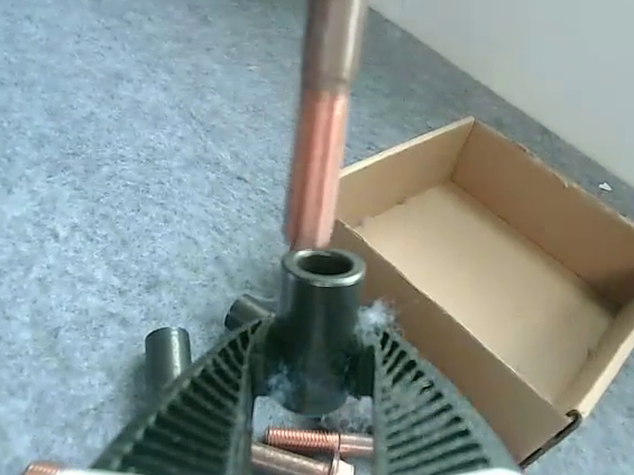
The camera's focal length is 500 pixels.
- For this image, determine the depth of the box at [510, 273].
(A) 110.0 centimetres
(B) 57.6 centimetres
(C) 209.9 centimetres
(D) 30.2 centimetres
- D
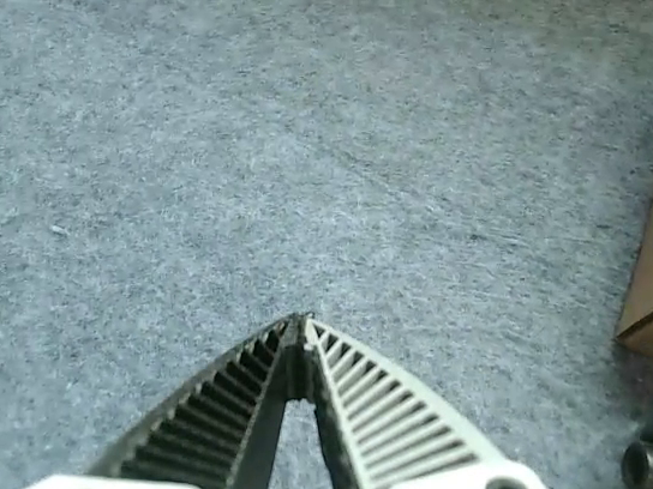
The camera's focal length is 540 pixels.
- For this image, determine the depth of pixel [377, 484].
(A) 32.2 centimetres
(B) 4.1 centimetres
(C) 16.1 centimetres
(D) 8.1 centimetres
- D
